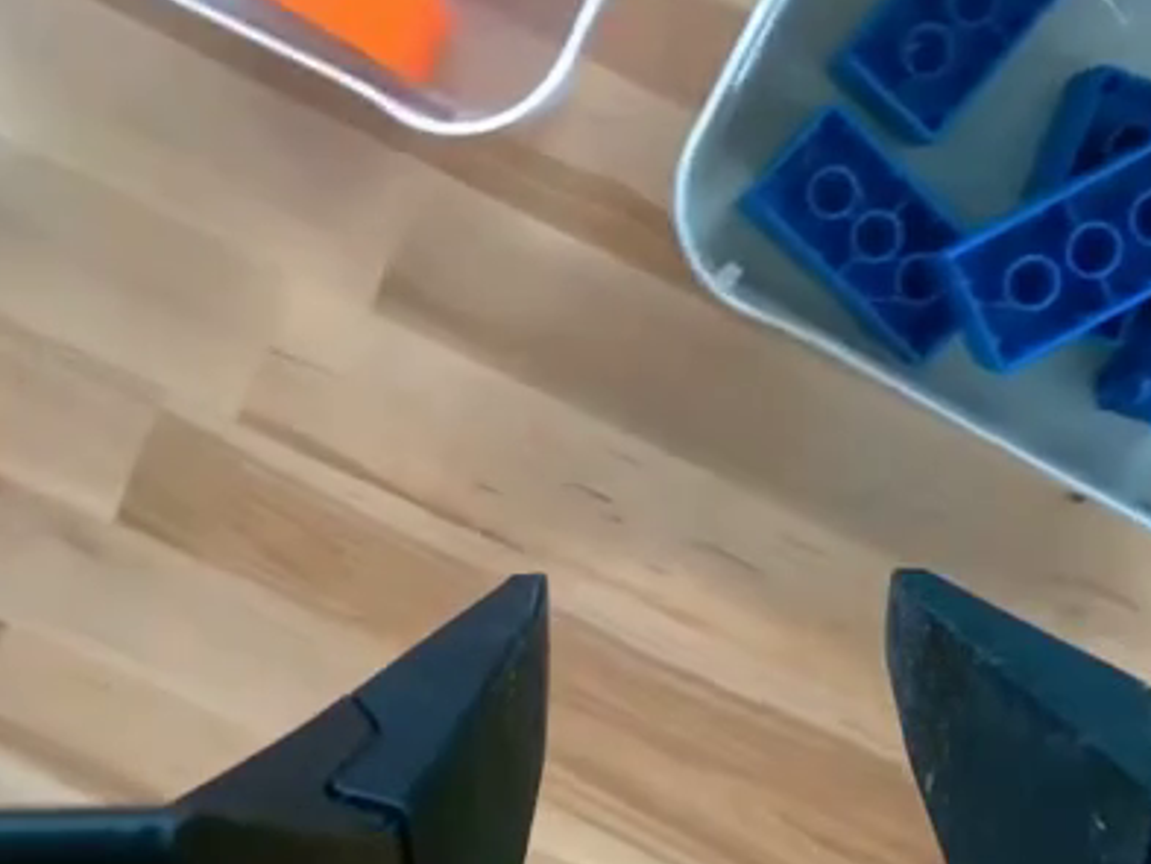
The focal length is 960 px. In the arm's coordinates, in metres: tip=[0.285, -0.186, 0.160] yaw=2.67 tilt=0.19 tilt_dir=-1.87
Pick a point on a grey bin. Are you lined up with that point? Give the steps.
Grey bin: pixel (754, 241)
Spot straight below the gripper: (695, 412)
Offset right in the image ≈ 0.015 m
Offset up in the image ≈ 0.048 m
Image right, in the arm's axes = (cos(yaw), sin(yaw)) = (cos(2.67), sin(2.67)) = (-0.891, 0.454)
Image up, in the arm's axes = (-sin(yaw), cos(yaw)) = (-0.454, -0.891)
Move = offset right × image right + offset up × image up = 0.015 × (-0.891, 0.454) + 0.048 × (-0.454, -0.891) = (-0.035, -0.036) m
New position = tip + move = (0.285, -0.186) + (-0.035, -0.036) = (0.250, -0.222) m
Length of the move = √((-0.035)² + (-0.036)²) = 0.050 m
Lined up (within 0.02 m)? 0.050 ≥ 0.02, so no
